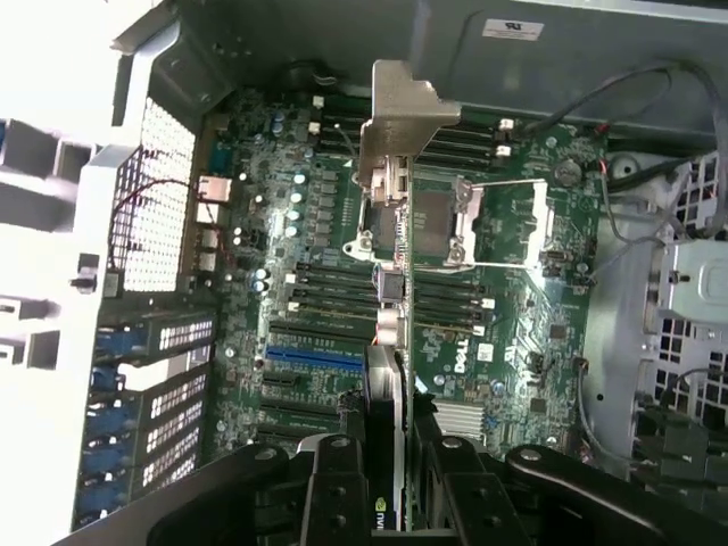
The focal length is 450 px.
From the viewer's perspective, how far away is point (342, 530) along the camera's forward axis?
72 mm

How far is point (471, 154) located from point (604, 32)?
4.95 inches

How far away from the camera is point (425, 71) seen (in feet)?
0.99

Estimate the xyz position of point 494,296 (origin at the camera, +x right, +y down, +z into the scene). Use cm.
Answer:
(10.1, 1.4, 34.6)

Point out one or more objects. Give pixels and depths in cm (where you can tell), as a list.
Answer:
- gpu [387,377]: 14.4 cm
- bracket [400,114]

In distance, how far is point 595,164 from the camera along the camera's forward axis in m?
0.34

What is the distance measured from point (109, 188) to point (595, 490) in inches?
8.58

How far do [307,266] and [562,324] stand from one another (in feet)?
0.66

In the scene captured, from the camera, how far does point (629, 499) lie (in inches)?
3.28

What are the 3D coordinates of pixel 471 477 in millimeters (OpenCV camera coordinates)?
(22, 40, 90)

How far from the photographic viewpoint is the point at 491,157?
1.116 feet

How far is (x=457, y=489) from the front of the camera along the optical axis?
8.5 centimetres

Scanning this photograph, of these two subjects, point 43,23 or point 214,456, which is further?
point 43,23

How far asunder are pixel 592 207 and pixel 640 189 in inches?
2.07

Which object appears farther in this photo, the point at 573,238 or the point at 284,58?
the point at 573,238

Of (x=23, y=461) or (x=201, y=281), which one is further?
(x=23, y=461)

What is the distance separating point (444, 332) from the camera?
0.35 m

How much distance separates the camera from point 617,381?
13.94 inches
